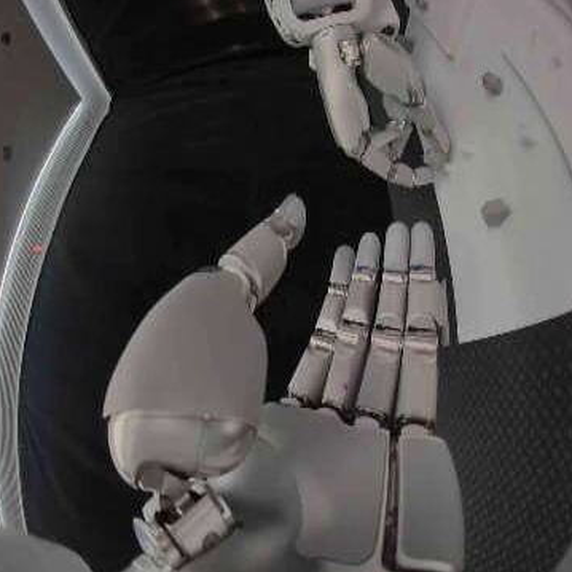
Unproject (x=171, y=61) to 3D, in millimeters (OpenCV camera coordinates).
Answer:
(-770, -1232, 1036)

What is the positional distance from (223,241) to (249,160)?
33.0 centimetres

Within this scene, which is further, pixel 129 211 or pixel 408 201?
pixel 129 211

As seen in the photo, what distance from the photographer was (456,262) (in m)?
0.20

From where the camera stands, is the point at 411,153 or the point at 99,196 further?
the point at 99,196

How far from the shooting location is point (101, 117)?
40.89 inches

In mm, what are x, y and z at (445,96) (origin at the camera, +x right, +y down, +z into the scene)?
(192, -177, 178)

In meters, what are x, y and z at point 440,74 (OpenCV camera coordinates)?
(0.191, -0.203, 0.174)

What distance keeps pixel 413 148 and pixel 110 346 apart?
996mm

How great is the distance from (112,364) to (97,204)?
720 millimetres

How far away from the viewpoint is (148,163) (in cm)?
90.6

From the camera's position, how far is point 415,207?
316 millimetres

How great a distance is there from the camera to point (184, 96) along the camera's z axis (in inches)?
42.38

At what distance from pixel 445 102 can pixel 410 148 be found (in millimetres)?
127

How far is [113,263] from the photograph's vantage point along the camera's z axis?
0.74 metres

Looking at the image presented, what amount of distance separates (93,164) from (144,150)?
459mm

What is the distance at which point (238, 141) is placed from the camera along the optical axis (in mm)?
898

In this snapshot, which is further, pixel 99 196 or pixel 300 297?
pixel 99 196

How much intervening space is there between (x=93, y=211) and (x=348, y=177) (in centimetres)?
126.6

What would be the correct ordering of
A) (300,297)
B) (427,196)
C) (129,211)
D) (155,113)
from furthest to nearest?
(155,113)
(129,211)
(300,297)
(427,196)

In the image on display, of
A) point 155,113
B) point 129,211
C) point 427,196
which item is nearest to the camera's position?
point 427,196

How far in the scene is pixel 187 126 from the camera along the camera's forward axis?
96.9 centimetres

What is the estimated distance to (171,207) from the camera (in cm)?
80.4
